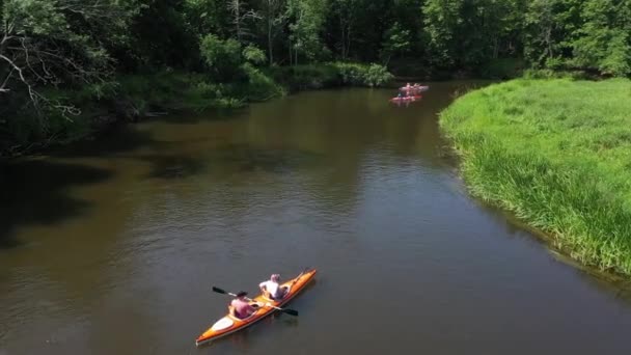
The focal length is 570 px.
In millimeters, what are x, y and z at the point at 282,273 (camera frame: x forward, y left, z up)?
(16484, 944, -2771)

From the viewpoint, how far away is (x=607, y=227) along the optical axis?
1664cm

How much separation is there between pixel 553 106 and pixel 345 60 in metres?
33.5

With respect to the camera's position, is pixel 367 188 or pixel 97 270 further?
pixel 367 188

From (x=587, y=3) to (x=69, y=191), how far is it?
189 ft

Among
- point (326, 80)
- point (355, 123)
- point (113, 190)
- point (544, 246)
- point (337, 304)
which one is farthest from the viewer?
point (326, 80)

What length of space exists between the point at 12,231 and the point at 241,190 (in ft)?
28.0

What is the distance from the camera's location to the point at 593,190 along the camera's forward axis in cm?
1895

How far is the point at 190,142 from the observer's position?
106 feet

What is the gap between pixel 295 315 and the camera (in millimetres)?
13750

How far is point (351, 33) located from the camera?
2689 inches

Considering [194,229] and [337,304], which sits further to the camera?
[194,229]

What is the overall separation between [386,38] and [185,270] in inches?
2205

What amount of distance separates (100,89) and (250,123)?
32.2 ft

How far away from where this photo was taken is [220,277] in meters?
15.9

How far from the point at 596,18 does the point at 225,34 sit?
38106mm

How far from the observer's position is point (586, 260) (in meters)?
17.1

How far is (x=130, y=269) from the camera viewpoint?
16422 millimetres

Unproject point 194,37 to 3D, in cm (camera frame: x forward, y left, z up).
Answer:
(4691, 993, 1147)

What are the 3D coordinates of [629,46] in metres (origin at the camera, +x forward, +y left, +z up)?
(57.59, -31.66, 13.24)

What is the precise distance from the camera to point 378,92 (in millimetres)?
56250

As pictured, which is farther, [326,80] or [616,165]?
[326,80]

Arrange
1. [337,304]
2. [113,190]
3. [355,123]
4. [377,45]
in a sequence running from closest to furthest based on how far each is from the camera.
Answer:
[337,304] < [113,190] < [355,123] < [377,45]
